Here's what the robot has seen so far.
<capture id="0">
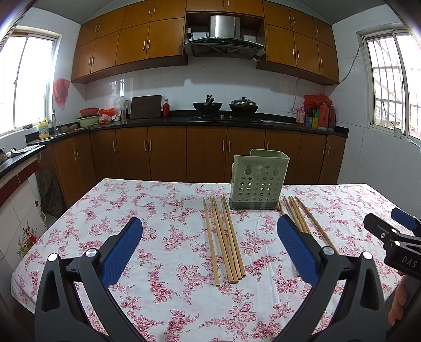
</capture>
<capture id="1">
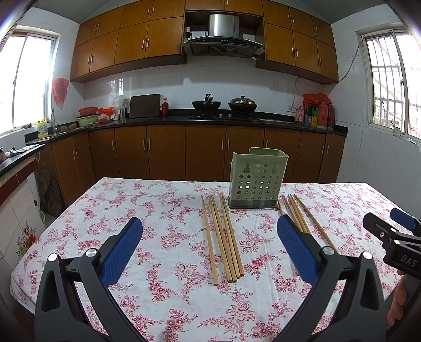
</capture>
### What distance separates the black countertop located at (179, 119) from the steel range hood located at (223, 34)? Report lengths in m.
1.11 m

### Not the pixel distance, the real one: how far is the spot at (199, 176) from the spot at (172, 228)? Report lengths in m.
1.29 m

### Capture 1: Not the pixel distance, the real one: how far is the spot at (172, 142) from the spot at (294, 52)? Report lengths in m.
1.72 m

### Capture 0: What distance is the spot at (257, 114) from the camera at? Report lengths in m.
1.92 m

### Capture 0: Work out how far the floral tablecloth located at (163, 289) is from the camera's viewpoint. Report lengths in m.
0.18 m

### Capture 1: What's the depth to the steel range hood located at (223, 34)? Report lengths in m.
1.30 m

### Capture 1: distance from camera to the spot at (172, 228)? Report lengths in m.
0.31 m

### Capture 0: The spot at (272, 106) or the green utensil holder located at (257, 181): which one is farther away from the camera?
the spot at (272, 106)

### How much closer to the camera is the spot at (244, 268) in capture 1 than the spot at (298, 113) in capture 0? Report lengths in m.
1.60 m

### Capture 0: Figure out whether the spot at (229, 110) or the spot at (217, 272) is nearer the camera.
the spot at (217, 272)

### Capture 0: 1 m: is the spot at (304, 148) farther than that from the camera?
yes

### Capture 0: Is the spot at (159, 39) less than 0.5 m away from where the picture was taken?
no

